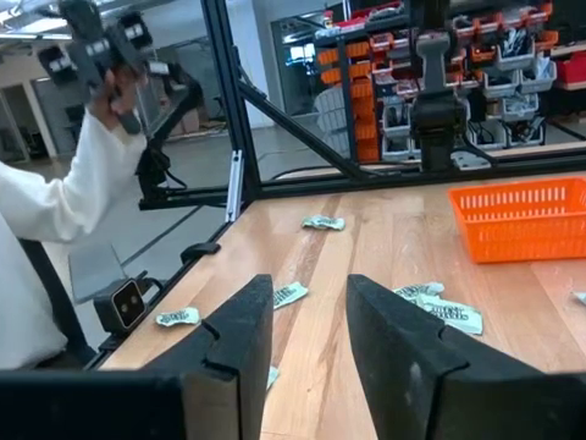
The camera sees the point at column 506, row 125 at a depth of two thousand one hundred eight millimetres.
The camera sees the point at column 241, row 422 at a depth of sixty-two millimetres.
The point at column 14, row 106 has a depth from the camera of four thousand one hundred seventy-eight millimetres.
